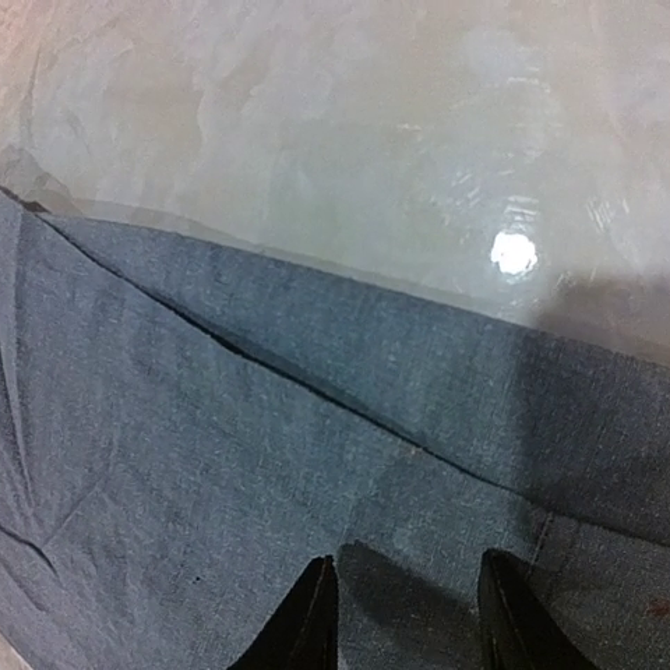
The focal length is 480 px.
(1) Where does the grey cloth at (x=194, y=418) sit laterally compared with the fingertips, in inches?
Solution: 2.1in left
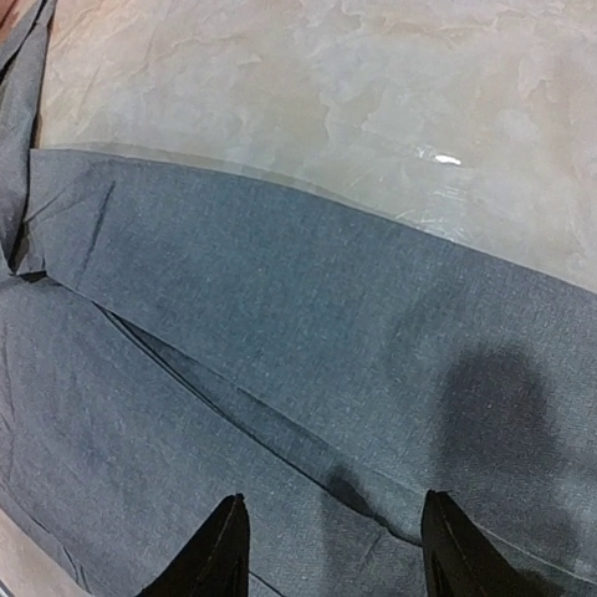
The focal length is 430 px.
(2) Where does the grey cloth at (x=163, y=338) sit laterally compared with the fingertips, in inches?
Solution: 2.9in left
